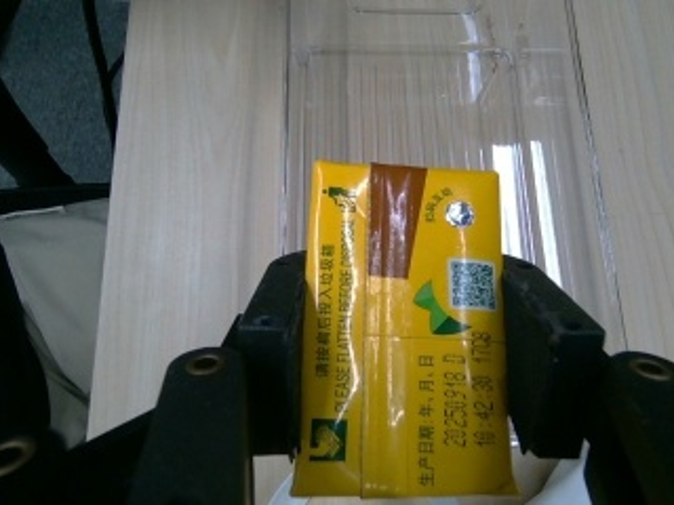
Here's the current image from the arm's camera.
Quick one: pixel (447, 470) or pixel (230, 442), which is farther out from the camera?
Pixel (447, 470).

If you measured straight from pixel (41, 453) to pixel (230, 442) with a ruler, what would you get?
2.2 centimeters.

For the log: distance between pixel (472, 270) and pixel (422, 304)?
1.2 centimeters.

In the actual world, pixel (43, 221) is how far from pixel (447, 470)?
41.8 centimeters.

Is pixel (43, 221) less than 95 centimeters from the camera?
Yes.

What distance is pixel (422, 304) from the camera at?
8.4 centimeters.

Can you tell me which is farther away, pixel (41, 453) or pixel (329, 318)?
Pixel (329, 318).

